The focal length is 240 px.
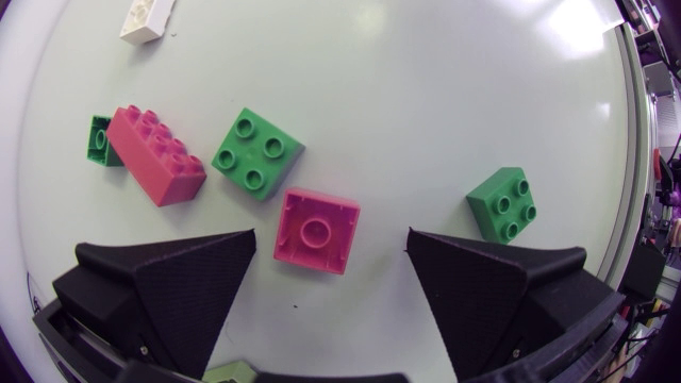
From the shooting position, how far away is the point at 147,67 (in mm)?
123

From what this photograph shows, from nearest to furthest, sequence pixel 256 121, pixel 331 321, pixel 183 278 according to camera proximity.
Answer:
pixel 183 278 < pixel 256 121 < pixel 331 321

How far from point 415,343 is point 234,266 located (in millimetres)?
122

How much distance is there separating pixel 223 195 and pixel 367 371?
0.488 feet

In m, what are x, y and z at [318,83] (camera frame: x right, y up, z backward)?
(-0.005, 0.046, -0.118)

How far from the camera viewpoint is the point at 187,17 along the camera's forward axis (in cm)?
12.1

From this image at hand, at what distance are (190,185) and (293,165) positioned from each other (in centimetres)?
5.6

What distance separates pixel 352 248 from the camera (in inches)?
4.73

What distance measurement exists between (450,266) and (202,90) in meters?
0.148

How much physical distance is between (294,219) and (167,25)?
16.5 centimetres

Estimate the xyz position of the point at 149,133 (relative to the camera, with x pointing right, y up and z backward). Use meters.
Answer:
(-0.095, 0.021, -0.101)

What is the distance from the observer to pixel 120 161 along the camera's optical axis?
11.6 cm

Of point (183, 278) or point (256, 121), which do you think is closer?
point (183, 278)

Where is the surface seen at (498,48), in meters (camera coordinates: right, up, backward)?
(0.110, 0.081, -0.112)

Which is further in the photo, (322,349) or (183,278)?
(322,349)

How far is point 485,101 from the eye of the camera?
11.4 centimetres

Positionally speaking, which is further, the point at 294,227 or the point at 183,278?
the point at 294,227

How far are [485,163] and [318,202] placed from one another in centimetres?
9.5

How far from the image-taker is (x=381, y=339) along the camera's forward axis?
121 mm

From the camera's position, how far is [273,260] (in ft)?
0.401

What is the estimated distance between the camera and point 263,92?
0.120m

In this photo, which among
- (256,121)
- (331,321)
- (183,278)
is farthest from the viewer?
(331,321)

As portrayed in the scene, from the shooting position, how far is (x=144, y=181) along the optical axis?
9.3cm
